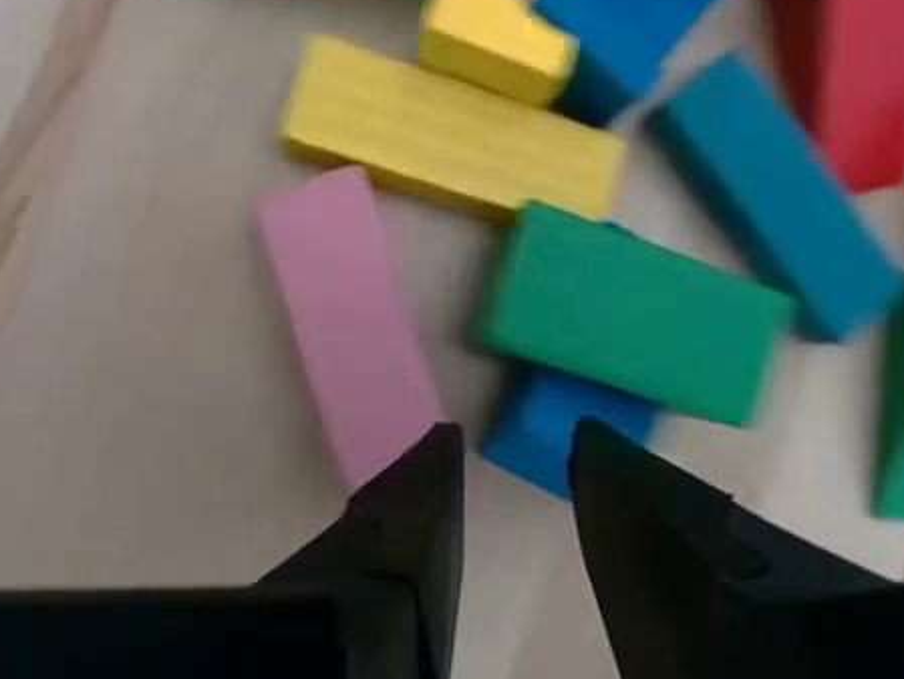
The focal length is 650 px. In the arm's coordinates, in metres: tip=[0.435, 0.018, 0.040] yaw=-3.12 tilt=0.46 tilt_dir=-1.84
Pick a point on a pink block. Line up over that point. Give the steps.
Pink block: pixel (347, 323)
Going straight down, the gripper lands at: (488, 434)
Error right in the image ≈ -0.030 m
Error up in the image ≈ 0.023 m
Image right, in the arm's axes = (cos(yaw), sin(yaw)) = (cos(-3.12), sin(-3.12)) = (-1.000, -0.022)
Image up, in the arm's axes = (-sin(yaw), cos(yaw)) = (0.022, -1.000)
Move = error right · image right + error up · image up = -0.030 · (-1.000, -0.022) + 0.023 · (0.022, -1.000) = (0.031, -0.022) m
Target = tip + move = (0.435, 0.018) + (0.031, -0.022) = (0.466, -0.004) m
Length of the move = √(0.031² + (-0.022)²) = 0.038 m
Lined up before the move (within 0.02 m)? 0.038 ≥ 0.02, so no
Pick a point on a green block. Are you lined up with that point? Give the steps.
Green block: pixel (633, 313)
Going straight down, the gripper lands at: (488, 434)
Error right in the image ≈ 0.027 m
Error up in the image ≈ 0.024 m
Image right, in the arm's axes = (cos(yaw), sin(yaw)) = (cos(-3.12), sin(-3.12)) = (-1.000, -0.022)
Image up, in the arm's axes = (-sin(yaw), cos(yaw)) = (0.022, -1.000)
Move = error right · image right + error up · image up = 0.027 · (-1.000, -0.022) + 0.024 · (0.022, -1.000) = (-0.026, -0.025) m
Target = tip + move = (0.435, 0.018) + (-0.026, -0.025) = (0.409, -0.007) m
Length of the move = √((-0.026)² + (-0.025)²) = 0.036 m
Lined up (within 0.02 m)? 0.036 ≥ 0.02, so no
